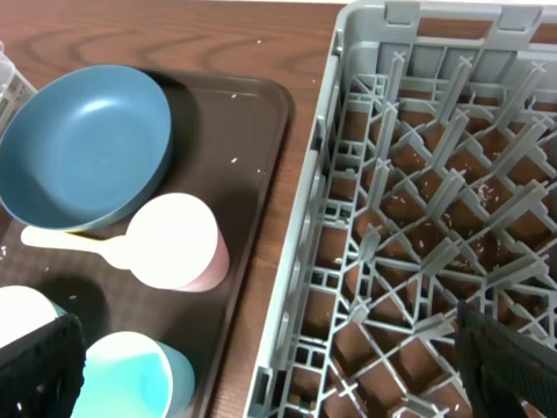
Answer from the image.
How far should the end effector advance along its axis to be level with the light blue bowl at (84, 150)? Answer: 14.2 inches.
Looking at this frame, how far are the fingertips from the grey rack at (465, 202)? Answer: 12.4 inches.
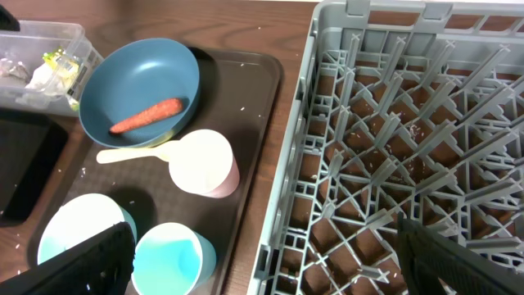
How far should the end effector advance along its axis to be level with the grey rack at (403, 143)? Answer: 10.0 inches.
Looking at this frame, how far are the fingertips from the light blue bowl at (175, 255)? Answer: 11.2 inches.
